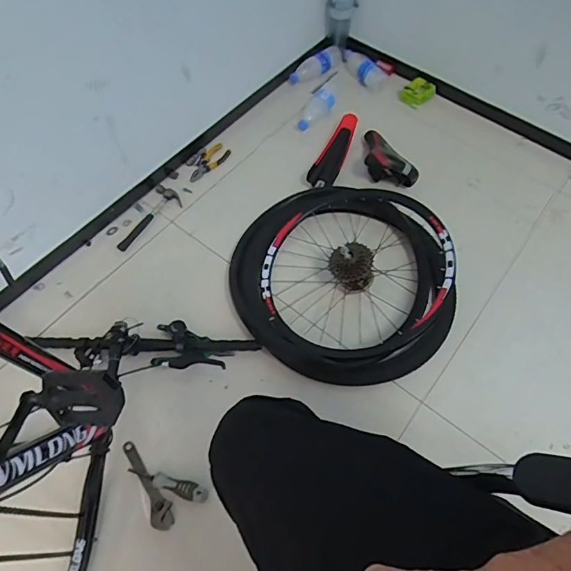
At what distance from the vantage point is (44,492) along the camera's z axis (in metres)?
0.917

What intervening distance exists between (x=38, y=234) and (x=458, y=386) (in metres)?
1.046

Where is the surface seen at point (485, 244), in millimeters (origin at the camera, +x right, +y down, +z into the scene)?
(583, -118, 1327)

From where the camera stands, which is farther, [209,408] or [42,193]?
[42,193]

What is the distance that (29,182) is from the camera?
3.291ft

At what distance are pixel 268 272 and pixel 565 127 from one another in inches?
34.83

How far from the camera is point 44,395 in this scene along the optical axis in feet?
1.734

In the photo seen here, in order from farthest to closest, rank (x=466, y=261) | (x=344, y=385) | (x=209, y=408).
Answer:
(x=466, y=261), (x=344, y=385), (x=209, y=408)

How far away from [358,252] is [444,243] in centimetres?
20.6

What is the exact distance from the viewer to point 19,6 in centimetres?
84.8

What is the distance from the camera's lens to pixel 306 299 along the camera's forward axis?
1123mm

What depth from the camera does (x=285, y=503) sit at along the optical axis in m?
0.469

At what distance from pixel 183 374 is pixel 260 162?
0.655 meters

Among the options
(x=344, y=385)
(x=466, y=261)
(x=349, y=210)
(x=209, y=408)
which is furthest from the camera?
(x=466, y=261)

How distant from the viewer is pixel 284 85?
1491 mm

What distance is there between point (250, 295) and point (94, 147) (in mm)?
526

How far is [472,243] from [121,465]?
1086 mm

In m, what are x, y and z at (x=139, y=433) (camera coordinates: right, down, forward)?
(-0.323, 0.329, 1.013)

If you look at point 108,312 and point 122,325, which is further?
point 108,312

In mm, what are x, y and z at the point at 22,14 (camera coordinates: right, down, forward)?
(-493, -507, 856)

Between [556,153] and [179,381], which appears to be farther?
[556,153]

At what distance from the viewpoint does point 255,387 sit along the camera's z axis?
3.396 ft

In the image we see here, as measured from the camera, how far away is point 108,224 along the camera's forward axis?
1.232 meters
